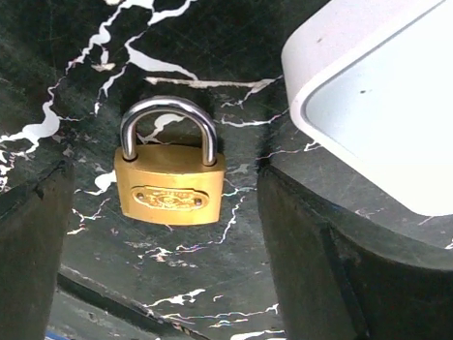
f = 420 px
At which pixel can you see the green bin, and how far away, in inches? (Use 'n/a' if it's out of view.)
n/a
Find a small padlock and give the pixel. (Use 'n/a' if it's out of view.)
(170, 183)
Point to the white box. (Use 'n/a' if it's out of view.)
(435, 52)
